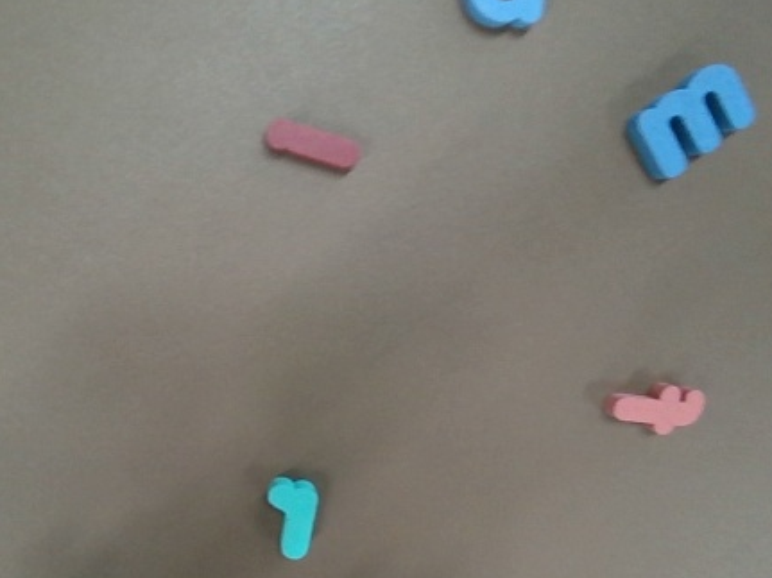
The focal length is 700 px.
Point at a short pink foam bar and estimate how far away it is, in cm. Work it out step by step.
Position in the image: (289, 138)
Edges: (266, 130), (358, 158)
Span in the image = √((358 - 266)² + (158 - 130)²) = 96 px
Real span ≈ 2.9 cm
Distance = focal length × real span / span in the image = 700 × 2.9 / 96 = 21.1 cm
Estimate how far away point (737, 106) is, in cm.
22.4
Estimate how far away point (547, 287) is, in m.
0.23
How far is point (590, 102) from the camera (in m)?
0.22
